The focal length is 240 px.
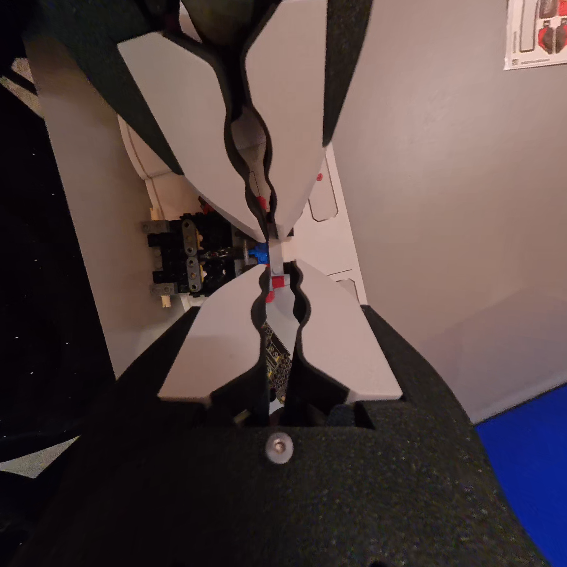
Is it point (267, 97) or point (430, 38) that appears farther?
point (430, 38)

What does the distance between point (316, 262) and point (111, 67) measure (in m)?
0.13

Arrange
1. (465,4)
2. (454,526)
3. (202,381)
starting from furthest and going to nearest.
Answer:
(465,4)
(202,381)
(454,526)

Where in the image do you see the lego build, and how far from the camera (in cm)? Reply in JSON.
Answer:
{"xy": [190, 254], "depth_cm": 15.6}

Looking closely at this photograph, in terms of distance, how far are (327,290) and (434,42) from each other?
16.5cm

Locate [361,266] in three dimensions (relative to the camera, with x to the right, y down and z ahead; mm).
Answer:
(53, -11, 161)

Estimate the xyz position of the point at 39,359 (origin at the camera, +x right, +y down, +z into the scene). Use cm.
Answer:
(-20.9, 6.5, 20.3)

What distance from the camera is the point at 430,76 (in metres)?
0.14

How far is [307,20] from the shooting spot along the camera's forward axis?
71 millimetres

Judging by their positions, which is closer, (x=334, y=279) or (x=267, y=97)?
(x=267, y=97)

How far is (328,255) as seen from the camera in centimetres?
16.1

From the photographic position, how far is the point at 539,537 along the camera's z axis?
10.2 centimetres

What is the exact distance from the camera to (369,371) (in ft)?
0.23

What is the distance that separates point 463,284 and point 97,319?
0.963 ft

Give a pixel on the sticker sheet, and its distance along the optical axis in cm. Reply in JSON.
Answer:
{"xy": [537, 30], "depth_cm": 13.5}

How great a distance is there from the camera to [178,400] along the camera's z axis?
0.207 ft

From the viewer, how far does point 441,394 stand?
0.06m

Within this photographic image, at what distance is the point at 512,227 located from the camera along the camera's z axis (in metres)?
0.15

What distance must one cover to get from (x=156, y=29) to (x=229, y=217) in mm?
67
